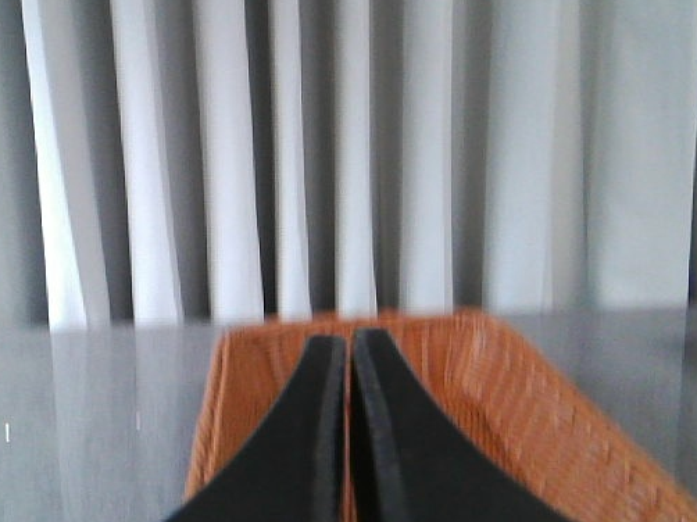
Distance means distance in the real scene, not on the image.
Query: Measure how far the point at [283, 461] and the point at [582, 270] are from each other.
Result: It's about 0.809 m.
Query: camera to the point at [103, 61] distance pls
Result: The depth is 0.745 m.
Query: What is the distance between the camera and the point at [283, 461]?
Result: Around 0.077 m.
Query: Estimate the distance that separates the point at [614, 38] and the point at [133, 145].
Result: About 0.539 m, straight-line.
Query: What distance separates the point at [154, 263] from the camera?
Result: Depth: 0.775 m.
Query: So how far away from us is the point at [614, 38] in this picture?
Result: It's roughly 0.731 m from the lens.
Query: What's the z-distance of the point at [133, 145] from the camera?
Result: Roughly 0.741 m.
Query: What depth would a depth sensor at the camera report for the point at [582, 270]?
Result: The camera is 0.831 m from the point at [582, 270].
